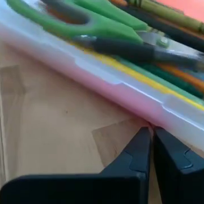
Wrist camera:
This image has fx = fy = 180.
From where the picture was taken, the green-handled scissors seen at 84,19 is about 13.7 cm away.
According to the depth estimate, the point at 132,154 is 6.9 cm from the camera.
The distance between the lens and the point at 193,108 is 11.4 cm.
